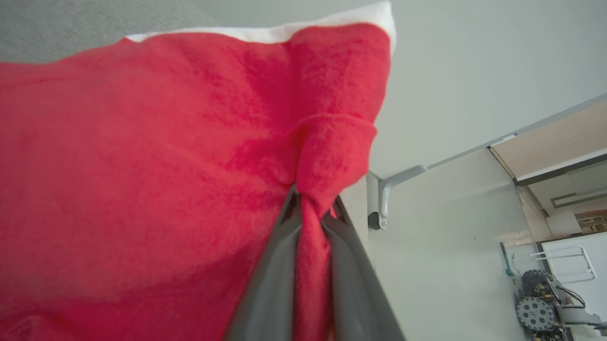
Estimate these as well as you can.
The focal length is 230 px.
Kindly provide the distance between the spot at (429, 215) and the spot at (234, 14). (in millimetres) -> 1381 millimetres
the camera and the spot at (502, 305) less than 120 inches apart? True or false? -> true
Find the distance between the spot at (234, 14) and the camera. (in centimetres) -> 49.9 centimetres
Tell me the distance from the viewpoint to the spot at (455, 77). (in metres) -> 0.536 metres
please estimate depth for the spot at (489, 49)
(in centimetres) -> 47.4 centimetres
